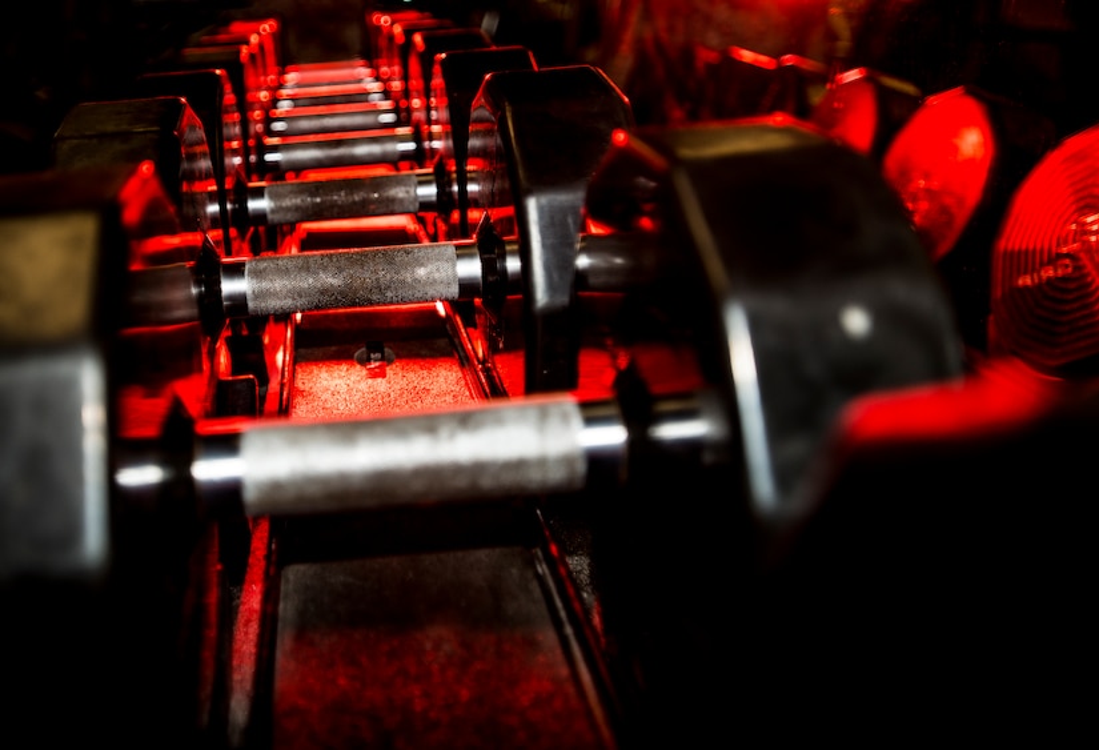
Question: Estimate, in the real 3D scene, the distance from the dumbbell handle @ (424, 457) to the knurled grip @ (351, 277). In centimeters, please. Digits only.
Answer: 15.6

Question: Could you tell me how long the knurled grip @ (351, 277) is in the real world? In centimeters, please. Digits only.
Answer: 8.2

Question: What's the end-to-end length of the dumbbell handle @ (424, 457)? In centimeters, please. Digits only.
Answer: 16.6

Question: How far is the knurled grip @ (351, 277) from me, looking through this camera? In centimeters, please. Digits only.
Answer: 46.0

